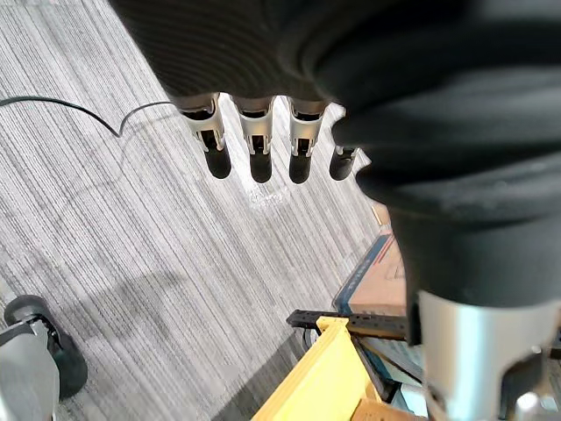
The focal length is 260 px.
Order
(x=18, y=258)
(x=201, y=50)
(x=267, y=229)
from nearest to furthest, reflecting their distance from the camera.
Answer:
(x=201, y=50), (x=18, y=258), (x=267, y=229)

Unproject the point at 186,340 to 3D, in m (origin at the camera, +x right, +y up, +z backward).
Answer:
(-0.238, -0.280, -0.611)

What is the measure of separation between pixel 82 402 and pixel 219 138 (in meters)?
0.638

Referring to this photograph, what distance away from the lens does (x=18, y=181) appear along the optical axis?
1.595 feet

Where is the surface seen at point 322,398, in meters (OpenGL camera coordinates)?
(0.066, -0.358, -0.531)

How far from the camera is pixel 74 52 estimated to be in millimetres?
560

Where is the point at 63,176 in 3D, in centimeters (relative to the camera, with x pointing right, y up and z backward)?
(-45.4, 8.6, -52.8)

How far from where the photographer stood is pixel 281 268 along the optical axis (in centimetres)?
79.3

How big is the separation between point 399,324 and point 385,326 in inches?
1.15

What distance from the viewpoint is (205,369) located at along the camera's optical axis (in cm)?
62.7

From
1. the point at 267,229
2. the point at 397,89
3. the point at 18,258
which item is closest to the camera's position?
the point at 397,89

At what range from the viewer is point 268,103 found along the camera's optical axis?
0.126 metres

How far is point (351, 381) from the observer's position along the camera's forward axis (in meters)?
0.587

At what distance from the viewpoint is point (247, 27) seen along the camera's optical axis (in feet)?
0.197

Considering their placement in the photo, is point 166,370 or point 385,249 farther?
point 385,249

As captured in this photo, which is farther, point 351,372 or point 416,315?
point 351,372

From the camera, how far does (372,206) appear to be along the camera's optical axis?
1164mm

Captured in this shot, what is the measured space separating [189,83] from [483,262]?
94 mm

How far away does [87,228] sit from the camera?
0.540 m

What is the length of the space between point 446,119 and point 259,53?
0.049m

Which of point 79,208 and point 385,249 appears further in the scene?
point 385,249

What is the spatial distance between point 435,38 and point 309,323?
752mm

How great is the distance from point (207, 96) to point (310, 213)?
2.652 feet
